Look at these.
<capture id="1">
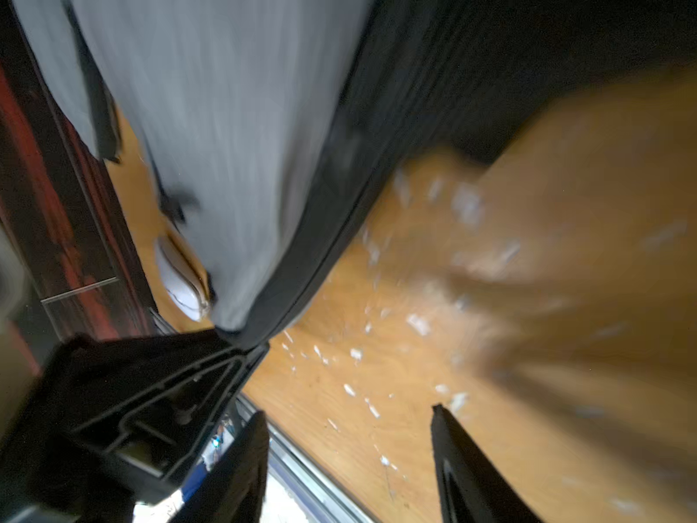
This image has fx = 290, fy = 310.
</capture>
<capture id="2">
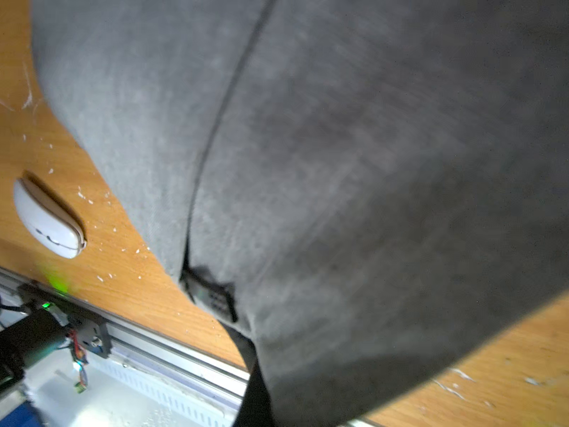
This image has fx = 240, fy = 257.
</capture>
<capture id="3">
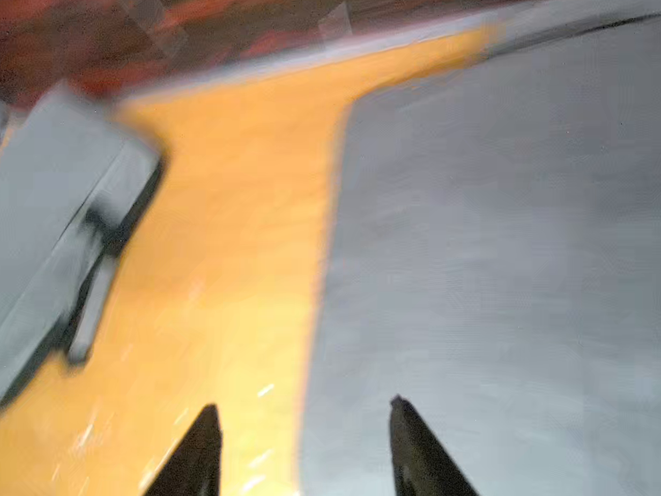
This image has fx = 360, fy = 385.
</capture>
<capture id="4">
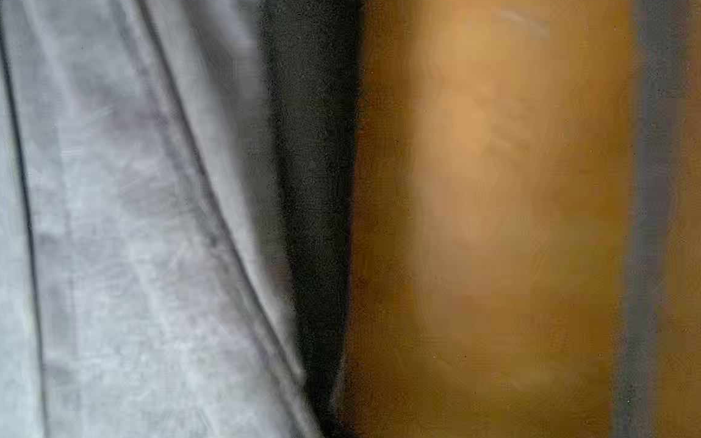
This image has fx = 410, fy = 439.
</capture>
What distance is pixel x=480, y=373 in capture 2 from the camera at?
0.173 metres.
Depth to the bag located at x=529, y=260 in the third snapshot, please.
0.298 metres.
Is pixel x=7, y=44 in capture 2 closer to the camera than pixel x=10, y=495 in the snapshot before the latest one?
Yep.
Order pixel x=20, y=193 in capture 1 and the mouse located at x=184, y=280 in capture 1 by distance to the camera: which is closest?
The mouse located at x=184, y=280 in capture 1.
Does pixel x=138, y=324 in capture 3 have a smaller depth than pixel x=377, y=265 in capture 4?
Nope.
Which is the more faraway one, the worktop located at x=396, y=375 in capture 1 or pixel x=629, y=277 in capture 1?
The worktop located at x=396, y=375 in capture 1.
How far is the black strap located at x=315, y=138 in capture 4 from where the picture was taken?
0.081 metres.
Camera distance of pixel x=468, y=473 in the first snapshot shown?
0.072 metres.
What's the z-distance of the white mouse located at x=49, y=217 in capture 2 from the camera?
0.261 metres.
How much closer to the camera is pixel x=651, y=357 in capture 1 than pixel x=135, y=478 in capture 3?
0.317 metres.
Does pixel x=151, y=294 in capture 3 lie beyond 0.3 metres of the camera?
Yep.
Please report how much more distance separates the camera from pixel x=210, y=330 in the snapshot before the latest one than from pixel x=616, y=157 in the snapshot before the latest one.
0.114 metres.
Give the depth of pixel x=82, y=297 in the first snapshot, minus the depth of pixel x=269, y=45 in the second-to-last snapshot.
0.099 metres.
